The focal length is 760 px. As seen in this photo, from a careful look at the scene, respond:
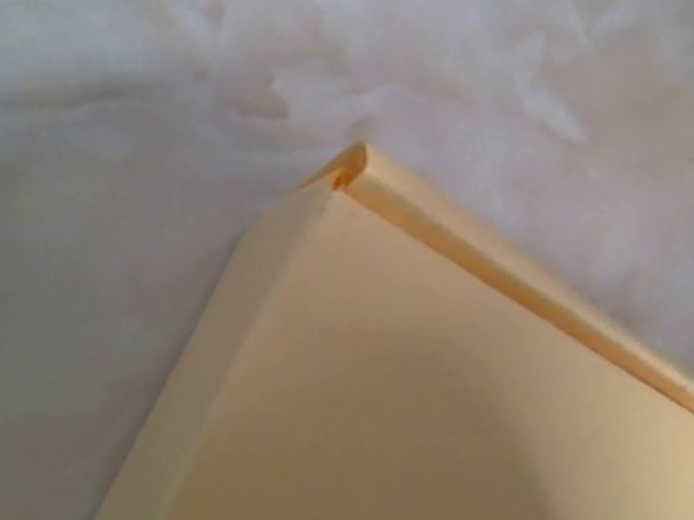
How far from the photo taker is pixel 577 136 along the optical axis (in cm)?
17.2

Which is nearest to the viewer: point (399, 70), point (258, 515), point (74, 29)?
point (258, 515)

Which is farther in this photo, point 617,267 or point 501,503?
point 617,267

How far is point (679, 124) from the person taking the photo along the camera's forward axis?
18.6 centimetres

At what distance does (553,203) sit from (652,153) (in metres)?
0.033

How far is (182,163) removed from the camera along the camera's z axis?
0.136m

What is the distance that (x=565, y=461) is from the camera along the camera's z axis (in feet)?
0.350

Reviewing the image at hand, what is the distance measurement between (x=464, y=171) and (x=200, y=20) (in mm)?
60

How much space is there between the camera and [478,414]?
10.2cm

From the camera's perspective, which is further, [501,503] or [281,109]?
[281,109]

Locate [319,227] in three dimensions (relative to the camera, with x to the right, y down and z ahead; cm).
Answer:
(-0.3, -0.4, 9.6)

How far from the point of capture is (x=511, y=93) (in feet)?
0.549

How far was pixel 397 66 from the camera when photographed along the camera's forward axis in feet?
0.515

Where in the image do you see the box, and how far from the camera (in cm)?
(412, 462), 9.8 cm

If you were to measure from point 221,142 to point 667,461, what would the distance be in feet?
0.301

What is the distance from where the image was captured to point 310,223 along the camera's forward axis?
3.81 inches

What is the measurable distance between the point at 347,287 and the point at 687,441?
0.060 m

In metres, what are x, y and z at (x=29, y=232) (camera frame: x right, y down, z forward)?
(-0.052, -0.004, 0.124)
